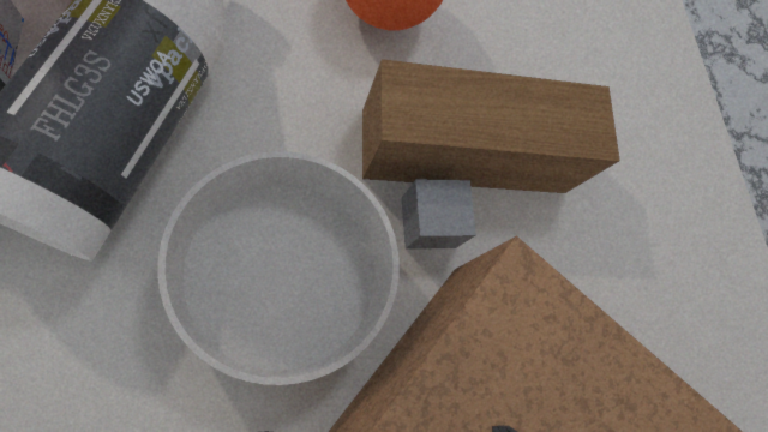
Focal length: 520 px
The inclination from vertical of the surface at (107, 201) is 19°.
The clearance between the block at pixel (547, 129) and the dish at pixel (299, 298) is 0.7 inches.
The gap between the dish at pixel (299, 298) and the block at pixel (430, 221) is 0.6 inches.
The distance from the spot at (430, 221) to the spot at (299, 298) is 3.0 inches.
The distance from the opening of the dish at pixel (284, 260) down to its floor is 1.2 inches.
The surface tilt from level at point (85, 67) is 5°.
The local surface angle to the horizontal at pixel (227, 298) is 0°.
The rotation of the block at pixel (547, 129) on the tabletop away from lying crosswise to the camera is 0°.
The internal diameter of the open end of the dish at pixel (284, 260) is 3.9 inches.
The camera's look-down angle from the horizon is 69°.
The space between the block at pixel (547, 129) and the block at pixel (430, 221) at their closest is 0.3 inches.
